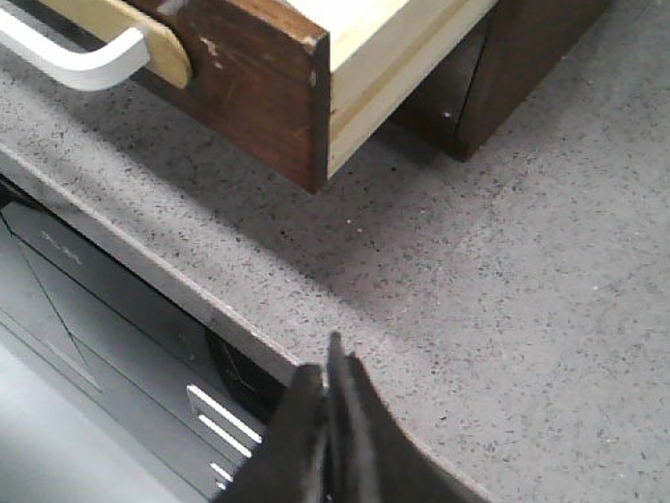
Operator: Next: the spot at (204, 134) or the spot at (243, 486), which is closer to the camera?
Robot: The spot at (243, 486).
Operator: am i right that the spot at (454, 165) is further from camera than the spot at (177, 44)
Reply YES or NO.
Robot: YES.
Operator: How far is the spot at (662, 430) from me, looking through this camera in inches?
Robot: 12.9 inches.
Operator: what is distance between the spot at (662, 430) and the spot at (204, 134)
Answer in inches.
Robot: 11.9 inches.
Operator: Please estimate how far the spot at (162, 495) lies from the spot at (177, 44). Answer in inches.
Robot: 42.7 inches.
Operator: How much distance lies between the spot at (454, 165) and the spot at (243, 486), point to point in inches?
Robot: 14.1 inches.
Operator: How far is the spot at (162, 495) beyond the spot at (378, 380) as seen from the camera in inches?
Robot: 32.8 inches.
